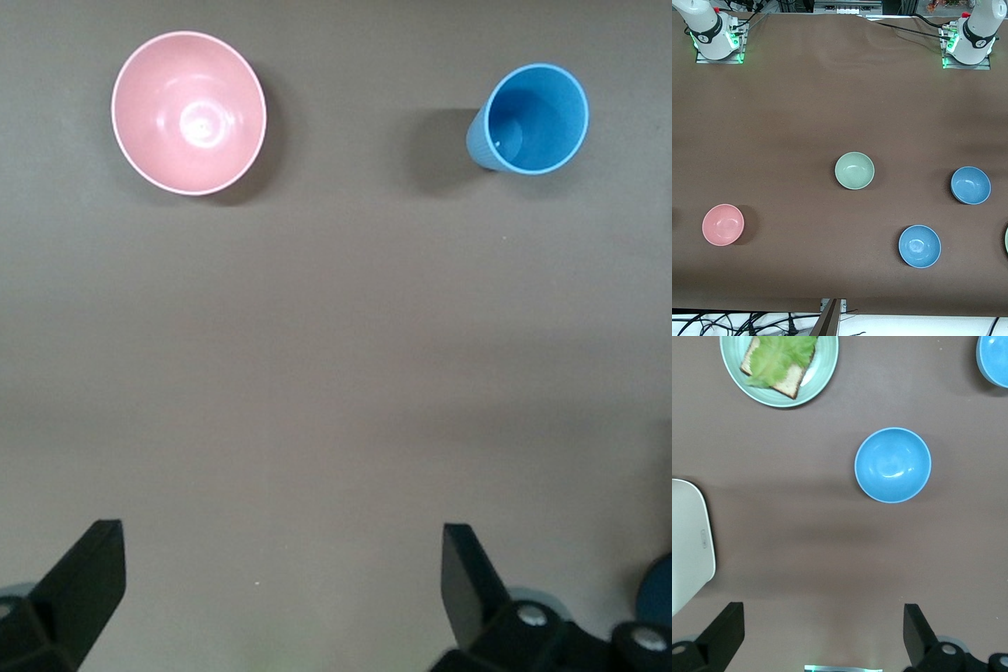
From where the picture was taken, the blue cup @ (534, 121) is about 49.7 centimeters away.
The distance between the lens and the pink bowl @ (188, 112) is 50.7 centimeters.
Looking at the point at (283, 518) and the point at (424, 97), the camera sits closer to the point at (424, 97).
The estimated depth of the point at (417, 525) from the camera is 61.2 centimeters.
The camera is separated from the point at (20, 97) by 51.0 centimeters.
